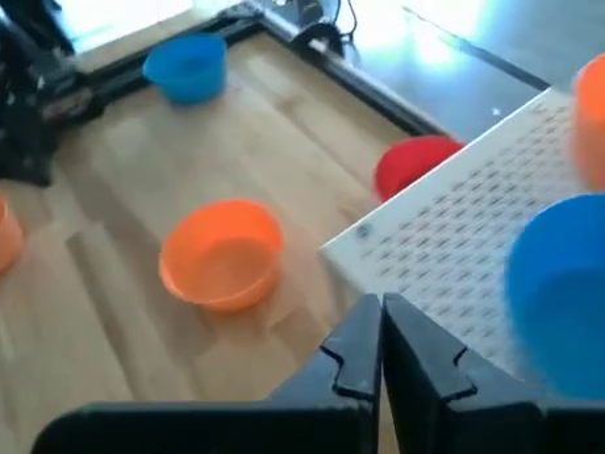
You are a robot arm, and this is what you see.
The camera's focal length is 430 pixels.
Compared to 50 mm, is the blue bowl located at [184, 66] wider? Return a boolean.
True
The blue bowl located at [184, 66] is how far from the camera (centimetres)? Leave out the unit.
65.3
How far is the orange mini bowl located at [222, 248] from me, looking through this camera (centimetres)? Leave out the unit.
45.4
